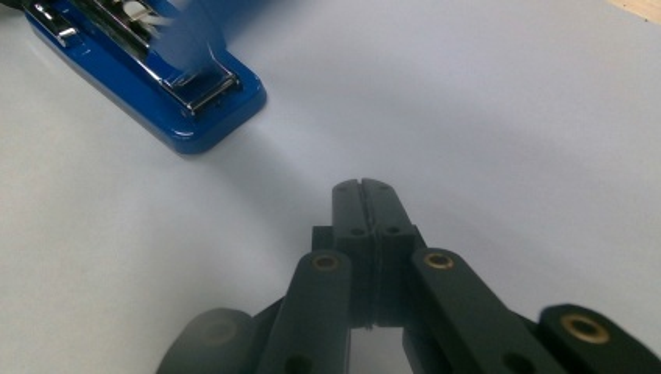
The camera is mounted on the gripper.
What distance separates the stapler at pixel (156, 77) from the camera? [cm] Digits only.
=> 13.9
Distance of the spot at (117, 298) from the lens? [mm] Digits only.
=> 116
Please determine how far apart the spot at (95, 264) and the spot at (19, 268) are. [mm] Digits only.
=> 26
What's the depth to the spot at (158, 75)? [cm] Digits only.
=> 13.9
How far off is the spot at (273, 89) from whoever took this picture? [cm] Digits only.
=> 16.1
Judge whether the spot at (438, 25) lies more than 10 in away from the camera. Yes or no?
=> no
